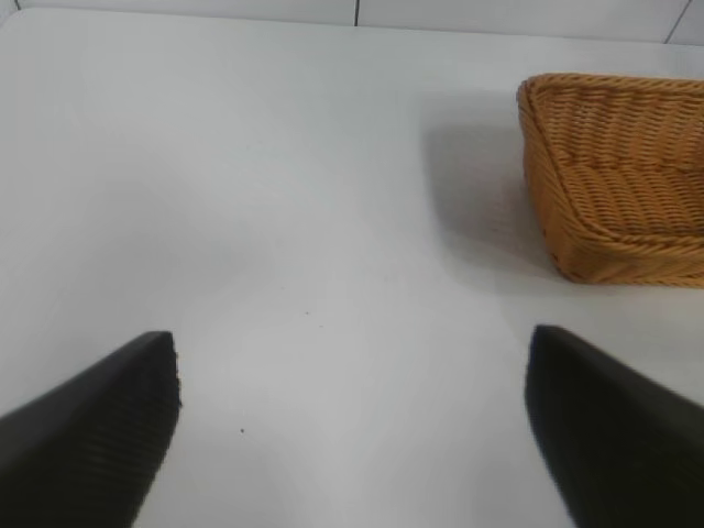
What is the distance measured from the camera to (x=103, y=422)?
0.091 metres

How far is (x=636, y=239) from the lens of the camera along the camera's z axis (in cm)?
38.1

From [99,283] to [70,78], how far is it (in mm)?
260

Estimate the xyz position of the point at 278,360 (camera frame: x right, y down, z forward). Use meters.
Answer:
(-0.057, 0.079, 0.403)

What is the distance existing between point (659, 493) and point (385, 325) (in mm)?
354

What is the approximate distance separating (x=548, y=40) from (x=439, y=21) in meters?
0.136

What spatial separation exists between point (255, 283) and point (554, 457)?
35.1 centimetres

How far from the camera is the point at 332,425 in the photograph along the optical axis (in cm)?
37.8

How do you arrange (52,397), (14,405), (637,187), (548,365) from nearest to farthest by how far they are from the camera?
(52,397)
(548,365)
(14,405)
(637,187)

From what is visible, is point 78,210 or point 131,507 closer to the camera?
point 131,507

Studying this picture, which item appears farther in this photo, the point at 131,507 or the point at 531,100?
the point at 531,100

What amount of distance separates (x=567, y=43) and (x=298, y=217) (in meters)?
0.430

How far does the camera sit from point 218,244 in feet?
1.515

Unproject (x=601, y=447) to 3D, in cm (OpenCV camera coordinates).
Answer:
(4.0, 3.2, 9.4)

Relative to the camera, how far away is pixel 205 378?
1.282 ft

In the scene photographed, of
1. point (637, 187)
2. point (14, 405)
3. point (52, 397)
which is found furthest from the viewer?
point (637, 187)

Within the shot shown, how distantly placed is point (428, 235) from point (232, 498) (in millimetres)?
255

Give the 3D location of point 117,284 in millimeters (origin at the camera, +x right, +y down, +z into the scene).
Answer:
(-183, 26, 431)

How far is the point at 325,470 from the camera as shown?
360 mm

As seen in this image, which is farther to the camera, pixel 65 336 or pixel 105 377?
pixel 65 336

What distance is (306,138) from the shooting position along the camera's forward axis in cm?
55.0

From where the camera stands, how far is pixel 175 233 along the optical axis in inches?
18.32

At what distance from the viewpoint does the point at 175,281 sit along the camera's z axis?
0.437 m
